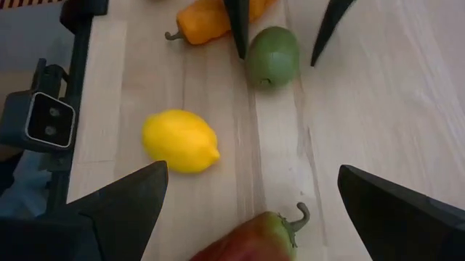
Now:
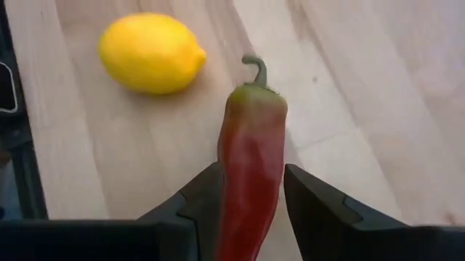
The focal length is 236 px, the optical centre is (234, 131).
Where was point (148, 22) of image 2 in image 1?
[183, 124]
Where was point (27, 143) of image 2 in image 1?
[65, 172]
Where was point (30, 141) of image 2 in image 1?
[68, 171]
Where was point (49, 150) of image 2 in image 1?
[80, 183]
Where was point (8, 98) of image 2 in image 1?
[65, 137]
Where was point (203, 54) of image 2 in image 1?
[218, 155]
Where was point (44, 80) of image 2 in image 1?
[95, 125]
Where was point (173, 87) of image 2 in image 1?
[187, 171]
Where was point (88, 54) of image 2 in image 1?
[133, 115]
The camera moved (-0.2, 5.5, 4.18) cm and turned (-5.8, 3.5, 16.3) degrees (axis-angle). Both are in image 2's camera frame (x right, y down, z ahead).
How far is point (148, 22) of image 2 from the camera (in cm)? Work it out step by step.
In image 1: (183, 124)
Lens distortion: small
With the camera's turn undone = (183, 124) rotated by (5.8, -3.5, -16.3) degrees = (164, 117)
Disparity in y = 117 - 22 = 95 px
Pixels from centre = 117 - 131 = -14 px
Depth = (focal length · move down - pixels from centre · move ahead) / disparity = (236 · 5.5 - (-14) · 4.18) / 95 = (1298 - (-58.52)) / 95 = 1356.52 / 95 = 14.3 cm
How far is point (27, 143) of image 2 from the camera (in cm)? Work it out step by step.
In image 1: (65, 172)
Lens distortion: small
With the camera's turn undone = (65, 172) rotated by (5.8, -3.5, -16.3) degrees = (62, 198)
Disparity in y = 198 - 143 = 55 px
Pixels from centre = 198 - 131 = 67 px
Depth = (focal length · move down - pixels from centre · move ahead) / disparity = (236 · 5.5 - 67 · 4.18) / 55 = (1298 - 280.06) / 55 = 1017.94 / 55 = 18.5 cm
